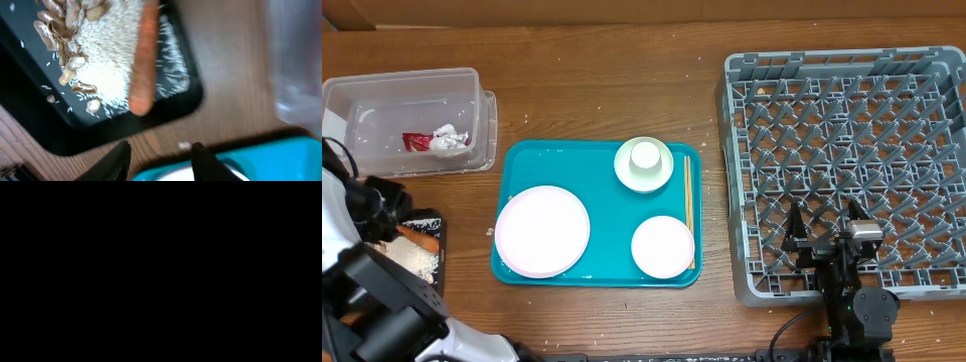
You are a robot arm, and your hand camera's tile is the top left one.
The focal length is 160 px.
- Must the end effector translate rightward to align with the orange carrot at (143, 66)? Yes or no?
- no
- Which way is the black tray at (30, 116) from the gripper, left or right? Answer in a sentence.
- To bring the tool in line with the black tray at (30, 116), nudge it left.
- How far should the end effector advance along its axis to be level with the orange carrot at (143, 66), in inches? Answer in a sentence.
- In the gripper's forward direction, the gap from the tips to the orange carrot at (143, 66) measures 3.4 in.
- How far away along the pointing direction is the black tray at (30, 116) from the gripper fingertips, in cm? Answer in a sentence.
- Looking down the gripper's axis, the fingertips are behind the black tray at (30, 116) by 7.3 cm.
